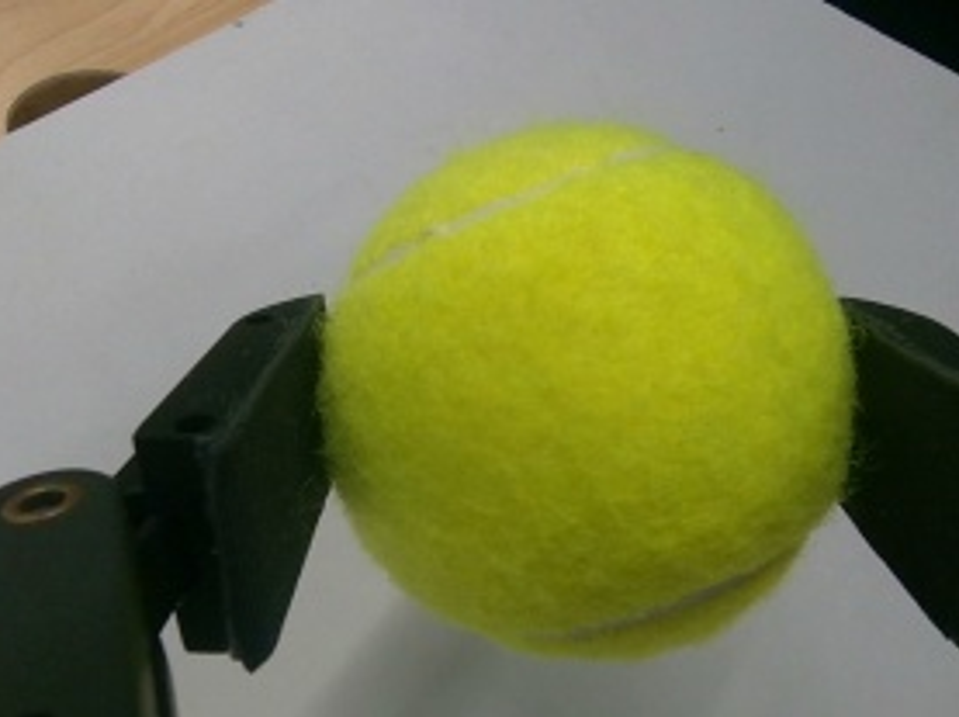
width of the fuzzy yellow-green tennis ball ... 67 mm
lens-to-fuzzy yellow-green tennis ball distance ... 81 mm
